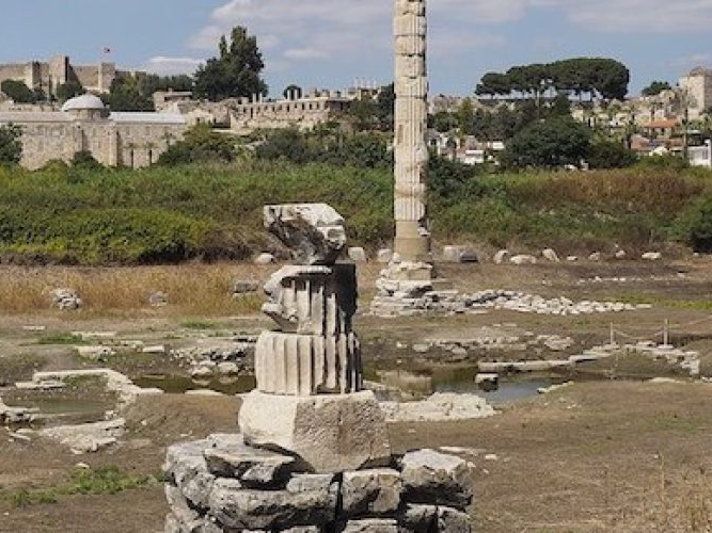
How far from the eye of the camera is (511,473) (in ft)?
43.8

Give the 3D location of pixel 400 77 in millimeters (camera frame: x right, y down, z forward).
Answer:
(1055, -4457, 31101)

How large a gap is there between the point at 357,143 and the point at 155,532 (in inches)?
2223

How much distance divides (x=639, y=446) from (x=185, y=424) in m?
5.67

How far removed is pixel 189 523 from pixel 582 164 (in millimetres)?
62786

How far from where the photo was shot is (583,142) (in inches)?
2683

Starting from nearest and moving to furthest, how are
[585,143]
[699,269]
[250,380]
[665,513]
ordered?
1. [665,513]
2. [250,380]
3. [699,269]
4. [585,143]

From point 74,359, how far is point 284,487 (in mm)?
16484

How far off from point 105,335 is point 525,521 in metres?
16.9

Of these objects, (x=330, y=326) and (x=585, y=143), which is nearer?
(x=330, y=326)

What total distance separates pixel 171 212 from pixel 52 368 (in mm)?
18971

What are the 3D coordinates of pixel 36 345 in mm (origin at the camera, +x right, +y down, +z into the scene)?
(-6120, 1525, 25417)

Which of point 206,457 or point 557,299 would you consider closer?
point 206,457

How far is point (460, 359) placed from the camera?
25.3 metres

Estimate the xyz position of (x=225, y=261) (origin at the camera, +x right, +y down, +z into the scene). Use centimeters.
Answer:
(-394, -15, 4001)

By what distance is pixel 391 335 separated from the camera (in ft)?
89.6

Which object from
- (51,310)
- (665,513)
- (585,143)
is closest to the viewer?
(665,513)

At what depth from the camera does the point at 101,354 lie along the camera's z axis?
24.1 meters

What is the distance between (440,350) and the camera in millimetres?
26001

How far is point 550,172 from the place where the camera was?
59.0 metres

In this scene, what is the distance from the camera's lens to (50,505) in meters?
12.5

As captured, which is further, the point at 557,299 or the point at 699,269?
the point at 699,269

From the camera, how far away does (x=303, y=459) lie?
26.2 ft
